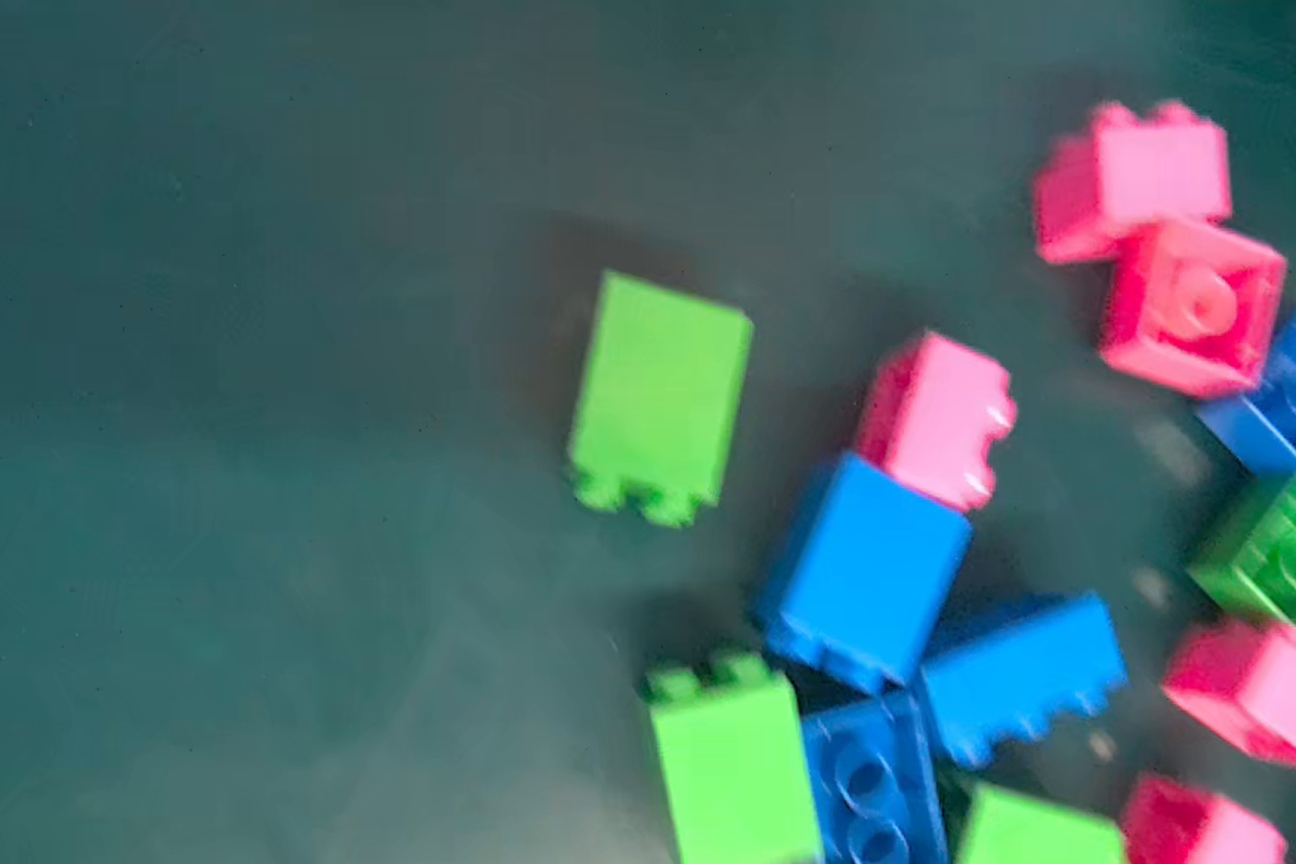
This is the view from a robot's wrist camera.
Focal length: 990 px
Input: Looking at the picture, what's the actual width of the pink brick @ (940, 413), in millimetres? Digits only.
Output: 32
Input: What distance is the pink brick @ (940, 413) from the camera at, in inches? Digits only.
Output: 8.8
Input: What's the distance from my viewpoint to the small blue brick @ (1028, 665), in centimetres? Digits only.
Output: 23.1
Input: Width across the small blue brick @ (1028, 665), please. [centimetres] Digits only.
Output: 2.8
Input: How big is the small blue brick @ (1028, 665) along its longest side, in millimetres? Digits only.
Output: 49
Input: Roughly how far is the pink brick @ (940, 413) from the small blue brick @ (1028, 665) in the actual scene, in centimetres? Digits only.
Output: 5.9
